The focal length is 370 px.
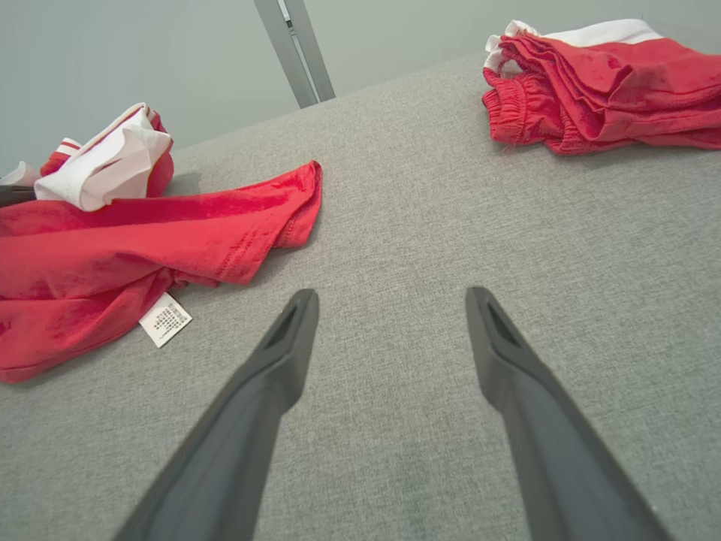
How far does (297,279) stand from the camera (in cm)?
23.5

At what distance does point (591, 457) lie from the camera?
0.202 feet

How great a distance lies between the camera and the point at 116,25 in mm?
617

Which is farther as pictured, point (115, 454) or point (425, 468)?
point (115, 454)

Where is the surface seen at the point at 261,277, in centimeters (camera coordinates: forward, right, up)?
(24.4, -6.4, -0.5)

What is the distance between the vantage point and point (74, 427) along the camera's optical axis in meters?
0.217

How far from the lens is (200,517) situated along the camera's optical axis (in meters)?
0.055

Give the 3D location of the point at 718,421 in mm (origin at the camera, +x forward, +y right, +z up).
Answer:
(135, 141, -60)

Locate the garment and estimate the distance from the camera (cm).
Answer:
[86, 248], 23.3 cm

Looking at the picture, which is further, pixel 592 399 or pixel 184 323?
pixel 184 323

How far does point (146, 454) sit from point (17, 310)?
0.436 feet

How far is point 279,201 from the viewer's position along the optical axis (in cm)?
28.4

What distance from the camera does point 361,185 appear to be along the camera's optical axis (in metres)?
0.279

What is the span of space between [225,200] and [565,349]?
9.40 inches

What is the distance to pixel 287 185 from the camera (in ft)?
0.985

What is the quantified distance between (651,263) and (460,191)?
0.377 feet

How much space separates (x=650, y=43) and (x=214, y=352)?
396 millimetres

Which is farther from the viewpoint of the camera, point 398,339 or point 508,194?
point 508,194
